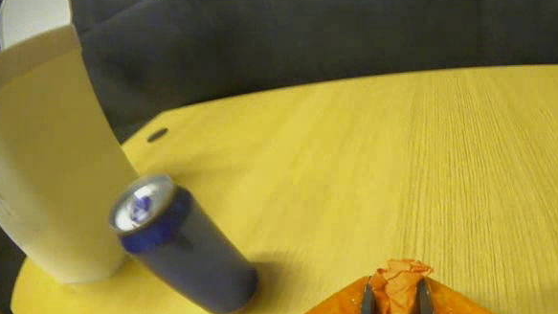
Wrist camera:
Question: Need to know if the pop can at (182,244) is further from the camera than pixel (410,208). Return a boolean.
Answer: False

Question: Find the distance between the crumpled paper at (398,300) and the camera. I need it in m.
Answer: Roughly 0.122 m

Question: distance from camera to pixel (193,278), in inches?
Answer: Roughly 8.1 in

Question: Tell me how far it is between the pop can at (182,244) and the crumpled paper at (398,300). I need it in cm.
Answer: Roughly 13.9 cm

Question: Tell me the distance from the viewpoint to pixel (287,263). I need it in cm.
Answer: Roughly 26.9 cm

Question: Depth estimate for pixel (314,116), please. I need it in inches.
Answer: Roughly 21.0 in

